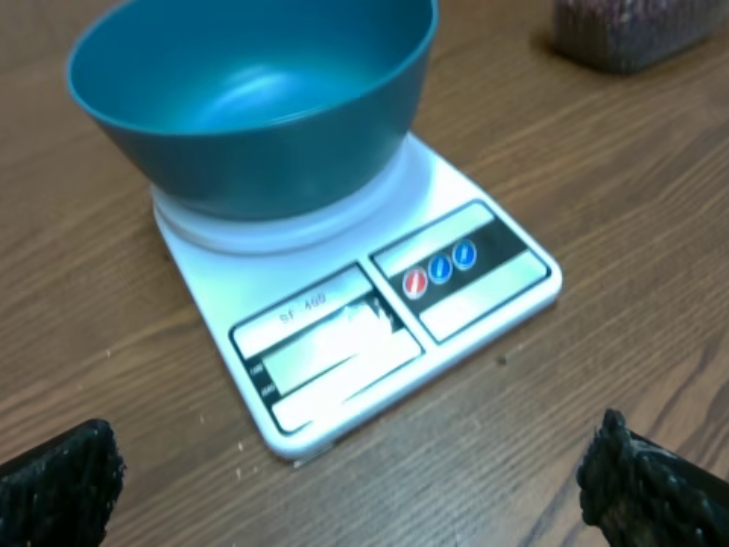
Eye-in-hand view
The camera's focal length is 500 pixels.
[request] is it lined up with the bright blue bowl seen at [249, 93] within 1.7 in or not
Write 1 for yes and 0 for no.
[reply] 0
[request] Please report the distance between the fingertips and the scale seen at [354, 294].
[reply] Close to 13.4 cm.
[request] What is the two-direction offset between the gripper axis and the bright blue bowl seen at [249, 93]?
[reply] Shift 6.8 cm left and 3.9 cm up.
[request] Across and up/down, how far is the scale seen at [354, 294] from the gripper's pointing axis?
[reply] Go 0.3 cm left and 3.5 cm down.
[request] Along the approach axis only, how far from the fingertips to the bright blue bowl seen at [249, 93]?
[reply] The bright blue bowl seen at [249, 93]: 24.6 cm.
